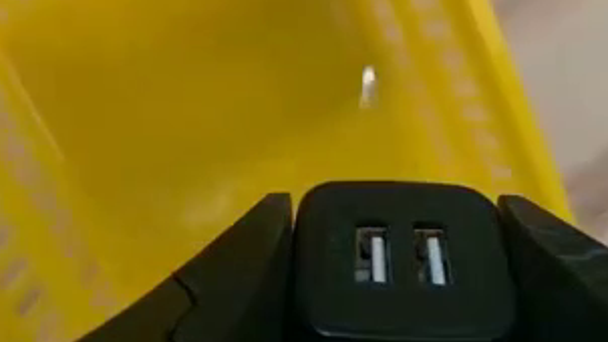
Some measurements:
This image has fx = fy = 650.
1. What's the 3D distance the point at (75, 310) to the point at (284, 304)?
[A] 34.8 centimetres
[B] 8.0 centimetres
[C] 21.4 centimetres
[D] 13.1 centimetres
D
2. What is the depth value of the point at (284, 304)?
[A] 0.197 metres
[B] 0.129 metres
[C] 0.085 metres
C
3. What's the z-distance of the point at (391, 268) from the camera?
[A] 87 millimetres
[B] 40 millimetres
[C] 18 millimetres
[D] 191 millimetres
A
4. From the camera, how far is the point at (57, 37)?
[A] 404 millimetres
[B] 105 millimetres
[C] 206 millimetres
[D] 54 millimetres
C
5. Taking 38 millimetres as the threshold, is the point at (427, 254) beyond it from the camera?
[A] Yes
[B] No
A
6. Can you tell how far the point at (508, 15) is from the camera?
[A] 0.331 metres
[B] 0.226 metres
B
